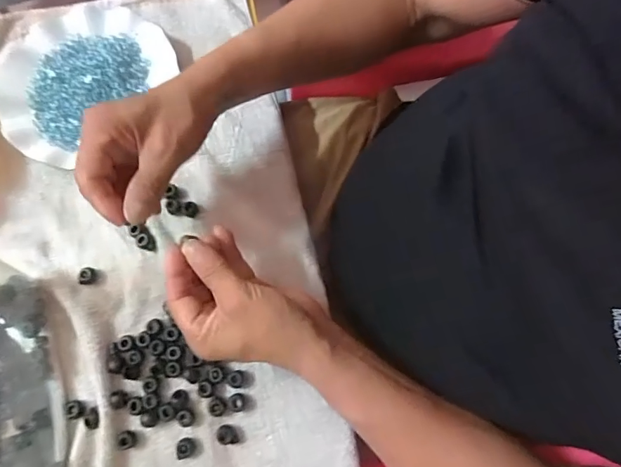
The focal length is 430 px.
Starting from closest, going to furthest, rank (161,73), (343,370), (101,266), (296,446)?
(343,370)
(296,446)
(101,266)
(161,73)

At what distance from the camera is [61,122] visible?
1.431ft

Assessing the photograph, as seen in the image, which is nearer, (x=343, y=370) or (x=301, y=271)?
(x=343, y=370)

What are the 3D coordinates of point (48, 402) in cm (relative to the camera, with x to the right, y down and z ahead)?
(-22.8, 14.7, 37.7)

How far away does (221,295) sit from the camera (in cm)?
31.8

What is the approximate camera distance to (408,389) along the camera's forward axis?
0.329 meters

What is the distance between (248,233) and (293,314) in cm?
12.4

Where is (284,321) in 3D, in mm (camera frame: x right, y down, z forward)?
(-18, 62, 309)

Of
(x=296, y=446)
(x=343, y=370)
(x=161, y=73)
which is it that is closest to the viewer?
(x=343, y=370)

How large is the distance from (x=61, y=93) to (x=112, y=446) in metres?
0.342

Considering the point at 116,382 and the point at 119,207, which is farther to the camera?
the point at 116,382

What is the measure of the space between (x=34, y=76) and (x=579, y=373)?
0.595 meters

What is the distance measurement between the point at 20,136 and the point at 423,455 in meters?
0.464

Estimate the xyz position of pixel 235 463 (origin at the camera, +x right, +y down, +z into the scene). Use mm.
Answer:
(-64, 196, 369)

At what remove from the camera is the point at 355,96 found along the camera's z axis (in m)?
0.524

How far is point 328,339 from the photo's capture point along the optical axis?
0.322 meters

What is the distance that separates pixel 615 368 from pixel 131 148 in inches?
16.57

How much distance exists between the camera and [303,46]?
15.70 inches

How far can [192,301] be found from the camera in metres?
0.332

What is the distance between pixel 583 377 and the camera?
14.41 inches

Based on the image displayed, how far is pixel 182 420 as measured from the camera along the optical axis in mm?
373

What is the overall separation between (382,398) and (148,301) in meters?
0.231

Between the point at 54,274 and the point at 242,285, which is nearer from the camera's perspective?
the point at 242,285
